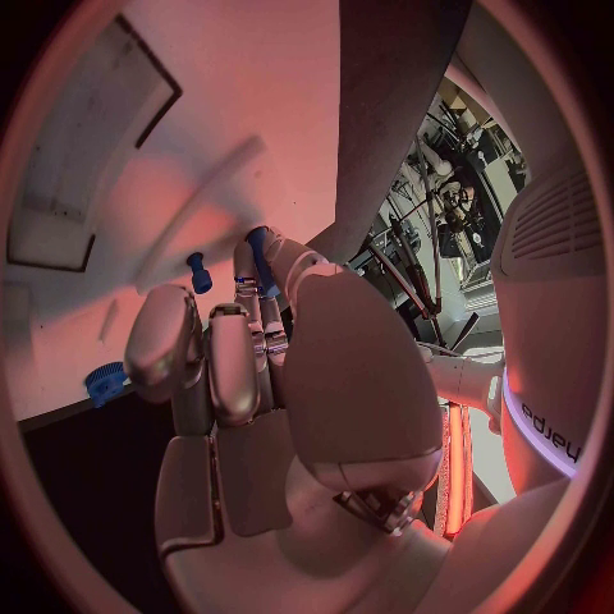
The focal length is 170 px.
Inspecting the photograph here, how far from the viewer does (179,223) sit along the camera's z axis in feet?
0.25

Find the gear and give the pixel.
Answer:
(105, 381)

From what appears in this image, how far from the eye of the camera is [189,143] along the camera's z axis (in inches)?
1.99

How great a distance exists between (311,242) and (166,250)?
0.636 feet

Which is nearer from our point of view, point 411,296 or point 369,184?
point 369,184

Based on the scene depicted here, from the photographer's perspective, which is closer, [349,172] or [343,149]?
[343,149]

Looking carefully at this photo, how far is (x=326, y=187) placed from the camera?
0.15 metres

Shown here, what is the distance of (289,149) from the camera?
89mm

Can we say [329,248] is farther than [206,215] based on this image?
Yes

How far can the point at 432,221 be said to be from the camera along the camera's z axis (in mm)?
503

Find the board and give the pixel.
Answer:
[230,115]

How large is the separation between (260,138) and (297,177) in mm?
47

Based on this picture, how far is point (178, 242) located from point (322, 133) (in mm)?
107

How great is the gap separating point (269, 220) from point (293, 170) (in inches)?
1.53

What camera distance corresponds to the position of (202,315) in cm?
19.3

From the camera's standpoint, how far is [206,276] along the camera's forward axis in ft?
0.34

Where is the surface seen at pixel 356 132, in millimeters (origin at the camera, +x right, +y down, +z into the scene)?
(42, -108, 103)

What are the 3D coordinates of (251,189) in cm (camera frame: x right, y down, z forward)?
(-3.1, -5.7, 9.3)

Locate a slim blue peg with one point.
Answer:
(261, 262)

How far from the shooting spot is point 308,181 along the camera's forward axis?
0.12m
